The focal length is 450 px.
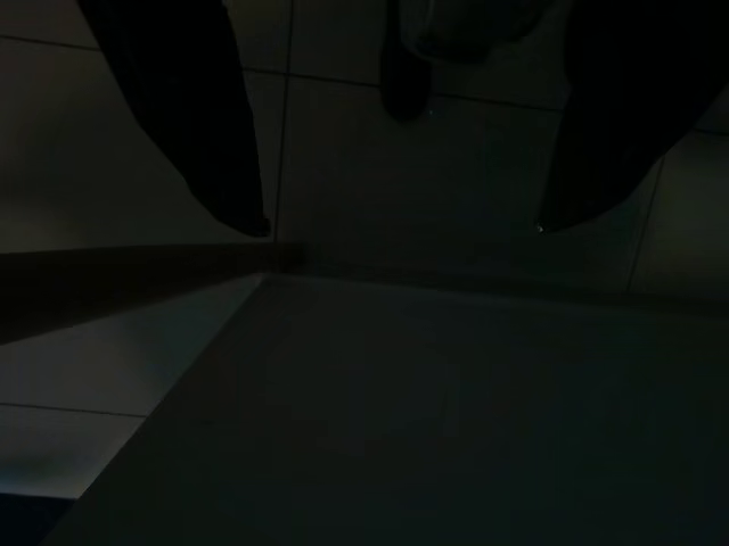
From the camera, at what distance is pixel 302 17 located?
584 mm

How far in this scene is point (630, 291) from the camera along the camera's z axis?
68.6 cm

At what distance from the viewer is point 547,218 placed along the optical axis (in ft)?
0.362

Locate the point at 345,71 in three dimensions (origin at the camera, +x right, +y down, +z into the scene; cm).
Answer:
(-2.4, -28.2, 60.0)

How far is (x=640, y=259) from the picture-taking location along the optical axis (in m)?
0.675

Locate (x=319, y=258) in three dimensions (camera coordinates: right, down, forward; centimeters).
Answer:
(-6.4, -3.2, 65.0)

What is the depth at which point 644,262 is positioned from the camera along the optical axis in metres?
0.676

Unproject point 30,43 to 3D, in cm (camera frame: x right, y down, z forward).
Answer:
(-44.0, -31.4, 59.0)

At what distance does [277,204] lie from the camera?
0.639 m

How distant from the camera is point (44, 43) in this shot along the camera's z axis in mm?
591

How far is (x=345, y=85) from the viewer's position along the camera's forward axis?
607 mm

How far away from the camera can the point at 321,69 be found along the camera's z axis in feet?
1.967

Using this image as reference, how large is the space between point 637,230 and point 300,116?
519 mm
